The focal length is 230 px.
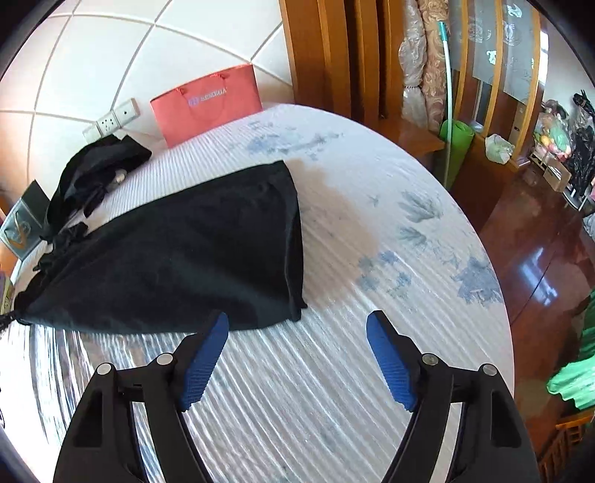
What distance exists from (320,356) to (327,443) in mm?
77

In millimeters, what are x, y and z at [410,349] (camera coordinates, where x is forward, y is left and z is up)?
(76, -45, -39)

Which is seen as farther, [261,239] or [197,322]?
[261,239]

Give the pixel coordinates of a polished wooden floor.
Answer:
[539, 260]

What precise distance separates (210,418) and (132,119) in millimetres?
933

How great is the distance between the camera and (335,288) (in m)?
0.21

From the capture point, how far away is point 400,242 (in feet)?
0.77

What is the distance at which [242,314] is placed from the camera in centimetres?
20.4

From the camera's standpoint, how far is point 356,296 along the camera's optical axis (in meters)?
0.20

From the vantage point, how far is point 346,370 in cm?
16.6

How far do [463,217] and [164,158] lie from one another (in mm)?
614

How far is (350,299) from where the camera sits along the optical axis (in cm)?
20.4

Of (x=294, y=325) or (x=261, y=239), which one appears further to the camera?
(x=261, y=239)

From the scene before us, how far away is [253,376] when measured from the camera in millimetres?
173

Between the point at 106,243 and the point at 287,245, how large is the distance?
0.31 meters

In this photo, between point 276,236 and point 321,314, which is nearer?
point 321,314

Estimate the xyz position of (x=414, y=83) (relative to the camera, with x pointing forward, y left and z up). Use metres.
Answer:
(0.736, -0.548, 0.776)

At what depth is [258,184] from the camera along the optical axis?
1.027 ft
